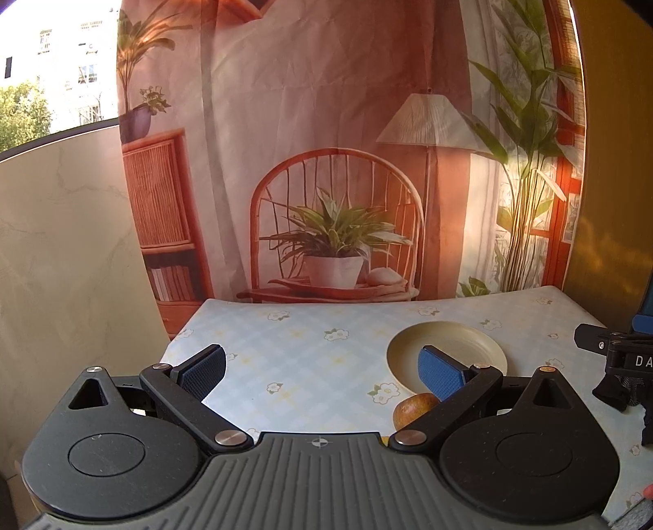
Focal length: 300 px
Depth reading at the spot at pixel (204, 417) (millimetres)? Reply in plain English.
Close to 68 mm.

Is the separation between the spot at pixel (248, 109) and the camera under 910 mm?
yes

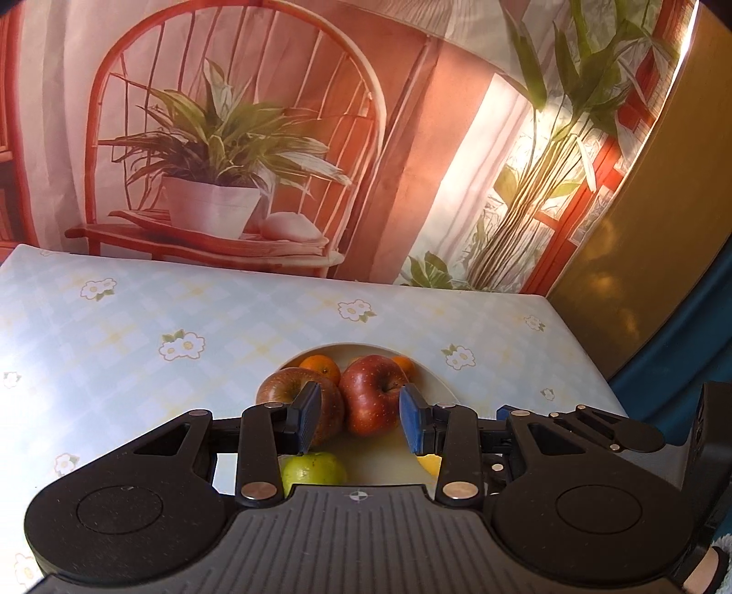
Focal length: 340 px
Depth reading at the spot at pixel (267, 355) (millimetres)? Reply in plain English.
Close to 320 mm.

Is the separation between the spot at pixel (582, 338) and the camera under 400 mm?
no

